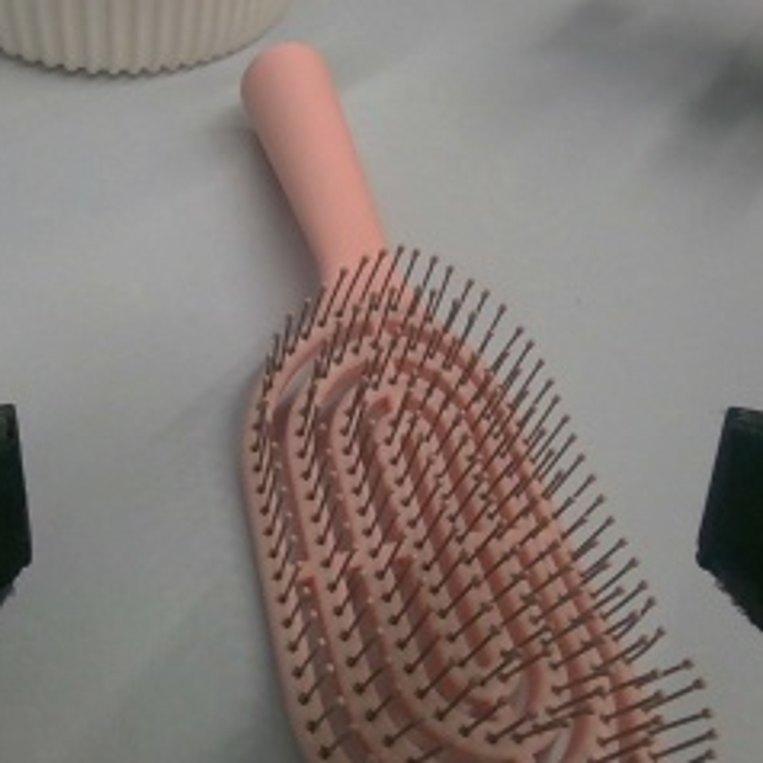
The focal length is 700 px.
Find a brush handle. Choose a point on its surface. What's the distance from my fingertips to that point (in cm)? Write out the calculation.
Where the fingertips would meet: at (360, 431), depth ~ 11.4 cm
Brush handle: at (290, 94), depth ~ 21.2 cm
Forward = object depth - fingertip depth = 21.2 - 11.4 = 9.8 cm
Right of the fingertips ~ -1.3 cm
Down from the fingertips ~ -9.6 cm
Total distance = sqrt(forward**2 + right**2 + down**2) = sqrt(9.8**2 + (-1.3)**2 + (-9.6)**2) = 13.8 cm
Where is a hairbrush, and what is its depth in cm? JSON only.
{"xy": [460, 604], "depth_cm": 14.2}
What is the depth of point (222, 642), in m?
0.138
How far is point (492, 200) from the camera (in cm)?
24.5
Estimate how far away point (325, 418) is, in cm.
16.4
